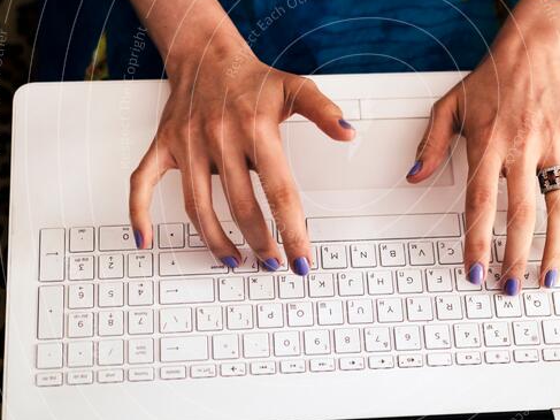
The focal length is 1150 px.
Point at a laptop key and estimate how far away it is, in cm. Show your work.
Position in the image: (52, 254)
Endpoints: (51, 281), (53, 228)
Apparent size = √((53 − 51)² + (281 − 228)²) = 53 px
Physical size ≈ 3.3 cm
Distance from the camera = focal length × physical size / apparent size = 1150 × 3.3 / 53 = 71.6 cm
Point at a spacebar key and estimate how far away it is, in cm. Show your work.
Position in the image: (383, 227)
Endpoints: (308, 229), (458, 224)
Apparent size = √((458 − 308)² + (229 − 224)²) = 150 px
Physical size ≈ 9.5 cm
Distance from the camera = focal length × physical size / apparent size = 1150 × 9.5 / 150 = 72.8 cm
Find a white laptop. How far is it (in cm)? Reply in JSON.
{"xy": [288, 321], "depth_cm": 70.3}
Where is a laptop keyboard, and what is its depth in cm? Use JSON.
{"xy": [292, 311], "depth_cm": 70.4}
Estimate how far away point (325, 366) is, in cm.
69.8
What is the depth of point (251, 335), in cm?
70.0
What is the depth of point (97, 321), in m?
0.70
